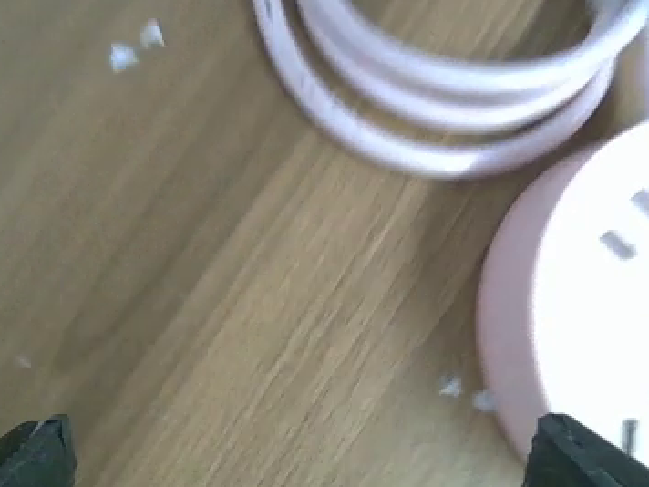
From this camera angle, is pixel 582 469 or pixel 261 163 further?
pixel 261 163

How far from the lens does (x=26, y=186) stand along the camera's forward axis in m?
0.165

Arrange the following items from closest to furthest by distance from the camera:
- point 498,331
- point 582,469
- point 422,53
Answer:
point 582,469
point 498,331
point 422,53

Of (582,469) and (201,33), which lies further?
(201,33)

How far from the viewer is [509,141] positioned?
18.3cm

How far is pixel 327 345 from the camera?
17.3cm

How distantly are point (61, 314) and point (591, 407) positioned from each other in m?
0.118

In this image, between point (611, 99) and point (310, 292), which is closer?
point (310, 292)

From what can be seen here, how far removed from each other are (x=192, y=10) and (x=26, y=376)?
0.321ft

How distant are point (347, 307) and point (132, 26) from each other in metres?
0.088

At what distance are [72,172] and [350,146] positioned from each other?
0.069 meters

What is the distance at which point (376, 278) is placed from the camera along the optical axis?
178 millimetres

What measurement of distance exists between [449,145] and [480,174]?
11 millimetres

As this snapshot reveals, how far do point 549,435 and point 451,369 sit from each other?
0.086m

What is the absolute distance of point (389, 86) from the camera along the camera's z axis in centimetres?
17.7

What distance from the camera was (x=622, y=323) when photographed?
0.157 metres

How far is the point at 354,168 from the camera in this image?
18.1cm

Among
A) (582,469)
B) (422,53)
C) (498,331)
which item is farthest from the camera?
(422,53)

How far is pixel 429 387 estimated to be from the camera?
0.176m

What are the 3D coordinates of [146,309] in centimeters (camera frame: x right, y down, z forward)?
(-4.2, 1.5, 16.6)

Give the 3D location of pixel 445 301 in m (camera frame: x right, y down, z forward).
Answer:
(0.030, 0.014, 0.180)

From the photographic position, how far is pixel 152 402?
0.537 ft

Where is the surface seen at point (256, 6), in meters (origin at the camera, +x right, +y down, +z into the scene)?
(-0.017, -0.060, 0.178)
